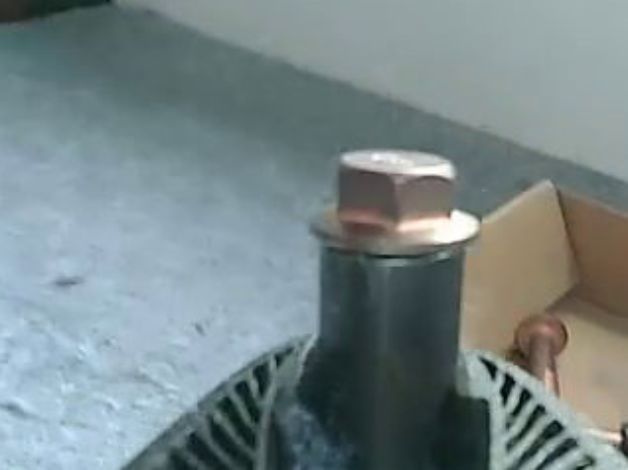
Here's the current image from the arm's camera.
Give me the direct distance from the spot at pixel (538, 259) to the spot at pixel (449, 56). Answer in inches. approximately 9.1 in
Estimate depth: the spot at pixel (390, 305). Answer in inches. approximately 4.2 in
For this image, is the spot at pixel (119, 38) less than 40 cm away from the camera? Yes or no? no
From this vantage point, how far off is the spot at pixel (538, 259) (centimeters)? approximately 36.3 cm
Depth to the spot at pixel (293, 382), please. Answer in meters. approximately 0.113 m
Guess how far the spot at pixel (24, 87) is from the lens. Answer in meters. approximately 0.608 m
